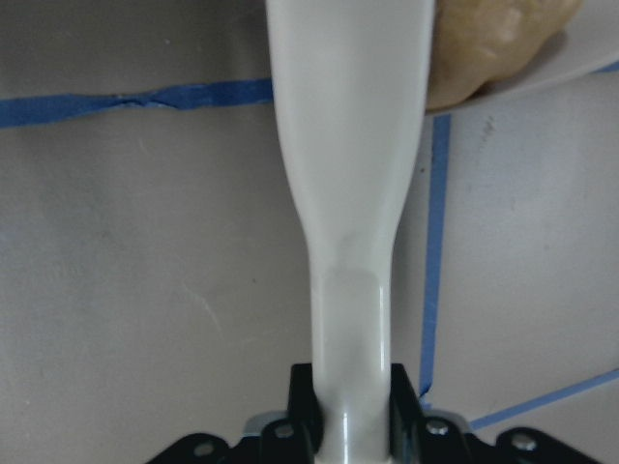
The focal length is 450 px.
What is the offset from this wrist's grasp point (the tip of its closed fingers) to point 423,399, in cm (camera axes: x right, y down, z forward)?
(5.9, 5.0, 12.9)

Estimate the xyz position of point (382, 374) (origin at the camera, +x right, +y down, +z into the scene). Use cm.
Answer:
(2.0, 4.1, 13.1)

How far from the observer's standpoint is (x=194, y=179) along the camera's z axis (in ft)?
0.640

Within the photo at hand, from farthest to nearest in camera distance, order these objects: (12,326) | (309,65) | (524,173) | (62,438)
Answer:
1. (524,173)
2. (62,438)
3. (12,326)
4. (309,65)

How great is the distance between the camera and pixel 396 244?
0.794 ft

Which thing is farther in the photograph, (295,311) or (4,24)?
(295,311)

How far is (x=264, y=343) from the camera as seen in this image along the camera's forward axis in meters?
0.236

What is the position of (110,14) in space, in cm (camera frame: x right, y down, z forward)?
(-7.4, -8.1, 16.5)

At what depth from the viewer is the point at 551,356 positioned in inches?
12.56

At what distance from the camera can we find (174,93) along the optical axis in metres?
0.181

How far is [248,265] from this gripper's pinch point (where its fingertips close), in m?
0.083

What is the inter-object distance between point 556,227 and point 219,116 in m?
0.215

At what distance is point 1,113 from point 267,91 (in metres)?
0.100

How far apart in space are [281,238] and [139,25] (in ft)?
0.352

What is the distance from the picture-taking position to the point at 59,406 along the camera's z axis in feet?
0.689

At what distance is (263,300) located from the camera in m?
0.227

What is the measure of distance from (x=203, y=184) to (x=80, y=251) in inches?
2.31

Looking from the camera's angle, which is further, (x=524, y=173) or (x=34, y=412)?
(x=524, y=173)

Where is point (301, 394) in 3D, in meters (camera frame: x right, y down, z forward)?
(-0.003, 0.048, 0.134)

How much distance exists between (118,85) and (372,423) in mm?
152

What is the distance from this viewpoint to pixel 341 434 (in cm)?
13.1

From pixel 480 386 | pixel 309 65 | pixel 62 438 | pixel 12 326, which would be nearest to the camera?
pixel 309 65

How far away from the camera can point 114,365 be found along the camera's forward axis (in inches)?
8.36

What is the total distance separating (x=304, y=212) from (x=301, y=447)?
0.198 ft

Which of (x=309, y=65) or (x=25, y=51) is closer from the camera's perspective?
(x=309, y=65)

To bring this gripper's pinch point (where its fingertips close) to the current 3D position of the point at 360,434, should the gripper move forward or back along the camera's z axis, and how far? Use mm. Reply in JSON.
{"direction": "back", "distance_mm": 30}

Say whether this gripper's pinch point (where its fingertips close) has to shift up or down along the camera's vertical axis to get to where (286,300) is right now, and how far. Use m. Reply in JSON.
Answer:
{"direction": "up", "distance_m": 0.023}
